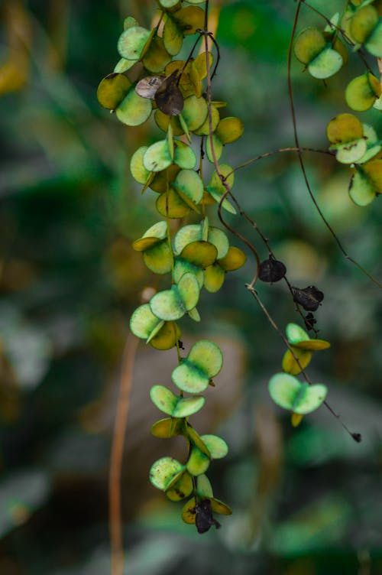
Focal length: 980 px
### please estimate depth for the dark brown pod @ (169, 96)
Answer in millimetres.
Approximately 416 millimetres

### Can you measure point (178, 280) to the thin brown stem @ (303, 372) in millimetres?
Approximately 67 millimetres

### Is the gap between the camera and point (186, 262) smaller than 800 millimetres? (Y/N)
Y

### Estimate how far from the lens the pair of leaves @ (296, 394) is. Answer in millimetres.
Approximately 407 millimetres

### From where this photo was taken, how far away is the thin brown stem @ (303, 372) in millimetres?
Approximately 422 millimetres

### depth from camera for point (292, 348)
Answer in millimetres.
Approximately 431 millimetres

